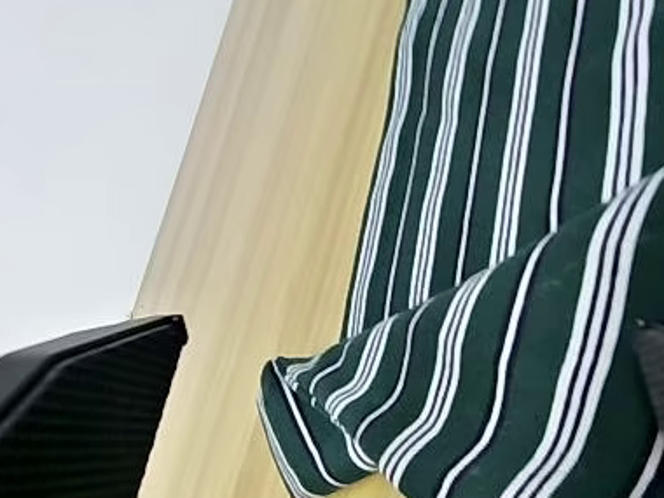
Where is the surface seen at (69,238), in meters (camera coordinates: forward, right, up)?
(0.687, -0.318, 0.011)

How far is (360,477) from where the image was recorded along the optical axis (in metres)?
0.18

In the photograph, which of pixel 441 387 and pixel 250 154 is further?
pixel 250 154

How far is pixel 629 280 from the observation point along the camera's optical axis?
0.359 feet

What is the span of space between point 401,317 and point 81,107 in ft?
2.07

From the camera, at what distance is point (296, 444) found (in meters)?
0.21

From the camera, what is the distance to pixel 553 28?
17.3cm

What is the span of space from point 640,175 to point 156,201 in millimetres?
684

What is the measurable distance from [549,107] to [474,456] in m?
0.11

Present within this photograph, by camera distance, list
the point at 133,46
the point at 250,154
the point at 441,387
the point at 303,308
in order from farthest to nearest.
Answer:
1. the point at 133,46
2. the point at 250,154
3. the point at 303,308
4. the point at 441,387

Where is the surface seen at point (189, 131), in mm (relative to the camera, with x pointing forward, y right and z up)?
(757, -192, 158)

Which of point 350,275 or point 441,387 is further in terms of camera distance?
point 350,275

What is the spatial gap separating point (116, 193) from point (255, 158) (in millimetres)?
343

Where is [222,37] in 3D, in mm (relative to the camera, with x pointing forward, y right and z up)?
(758, -146, 286)

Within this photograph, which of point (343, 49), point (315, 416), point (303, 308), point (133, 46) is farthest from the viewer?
point (133, 46)

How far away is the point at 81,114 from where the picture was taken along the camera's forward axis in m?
0.69

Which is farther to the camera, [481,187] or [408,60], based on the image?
[408,60]

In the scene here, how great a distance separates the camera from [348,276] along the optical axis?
0.24 m

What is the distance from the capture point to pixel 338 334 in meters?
0.23

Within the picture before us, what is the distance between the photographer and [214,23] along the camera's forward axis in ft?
2.51

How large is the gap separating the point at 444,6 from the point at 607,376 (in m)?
0.19

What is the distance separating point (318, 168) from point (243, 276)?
10.2 centimetres

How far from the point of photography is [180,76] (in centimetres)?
74.6
